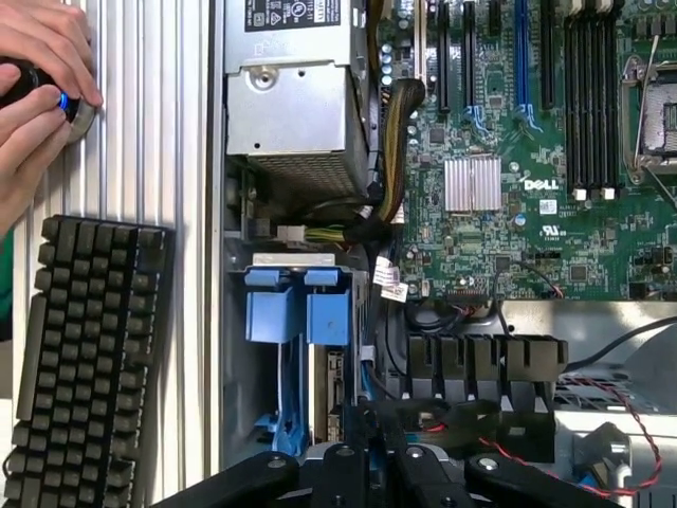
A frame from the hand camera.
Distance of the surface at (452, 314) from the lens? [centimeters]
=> ~32.9 cm
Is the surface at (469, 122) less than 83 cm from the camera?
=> yes
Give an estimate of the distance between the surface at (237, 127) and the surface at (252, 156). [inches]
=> ~0.6 in
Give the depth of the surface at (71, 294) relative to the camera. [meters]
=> ~0.373 m
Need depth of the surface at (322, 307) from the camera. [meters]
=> ~0.214 m
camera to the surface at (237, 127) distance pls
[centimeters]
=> ~21.3 cm
